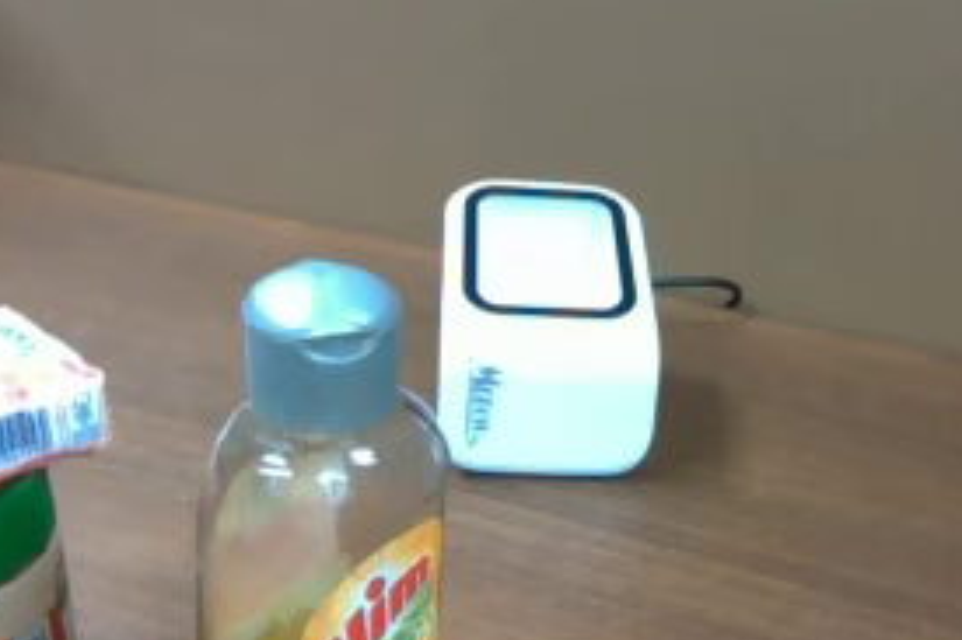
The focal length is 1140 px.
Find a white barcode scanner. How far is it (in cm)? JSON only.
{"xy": [547, 382], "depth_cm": 45.4}
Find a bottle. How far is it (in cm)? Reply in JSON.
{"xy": [330, 463], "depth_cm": 22.9}
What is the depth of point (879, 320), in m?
0.62
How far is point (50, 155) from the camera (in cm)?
75.0
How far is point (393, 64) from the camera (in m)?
0.65
